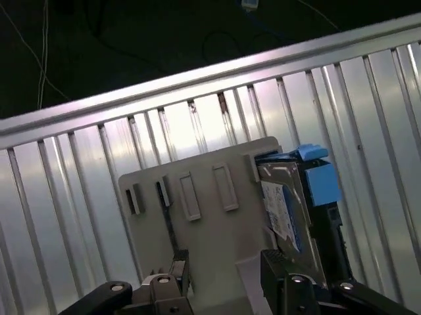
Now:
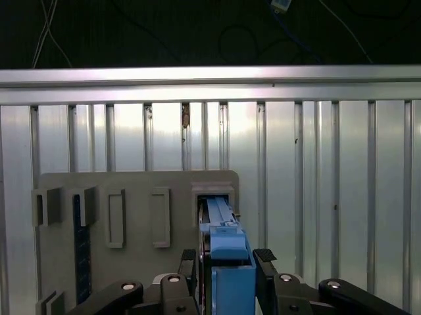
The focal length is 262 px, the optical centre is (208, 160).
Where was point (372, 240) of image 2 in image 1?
[395, 165]
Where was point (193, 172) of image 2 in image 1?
[241, 144]
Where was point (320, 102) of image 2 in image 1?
[324, 67]
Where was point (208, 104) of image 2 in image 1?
[238, 89]
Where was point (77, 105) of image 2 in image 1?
[135, 115]
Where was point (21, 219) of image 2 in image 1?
[110, 218]
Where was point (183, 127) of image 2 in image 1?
[222, 112]
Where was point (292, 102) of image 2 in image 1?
[303, 72]
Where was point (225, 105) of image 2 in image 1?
[251, 88]
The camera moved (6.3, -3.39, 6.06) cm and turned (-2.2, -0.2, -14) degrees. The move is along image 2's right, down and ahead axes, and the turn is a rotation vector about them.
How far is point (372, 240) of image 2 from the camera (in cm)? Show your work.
In image 1: (395, 165)
Lens distortion: small
With the camera's turn undone = (395, 165) rotated by (2.2, 0.2, 14) degrees = (390, 200)
Parallax in y = 200 - 240 = -40 px
Pixels from centre = 200 - 160 = 40 px
Depth = (focal length * move down - pixels from centre * move ahead) / parallax = (262 * (-3.39) - 40 * 6.06) / (-40) = (-888.18 - 242.4) / (-40) = -1130.58 / (-40) = 28.3 cm
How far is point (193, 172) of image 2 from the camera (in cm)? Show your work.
In image 1: (241, 144)
Lens distortion: small
With the camera's turn undone = (241, 144) rotated by (2.2, 0.2, 14) degrees = (246, 143)
Parallax in x = 246 - 193 = 53 px
Pixels from centre = 246 - 208 = 38 px
Depth = (focal length * move right - pixels from centre * move ahead) / parallax = (262 * 6.3 - 38 * 6.06) / 53 = (1650.6 - 230.28) / 53 = 1420.32 / 53 = 26.8 cm
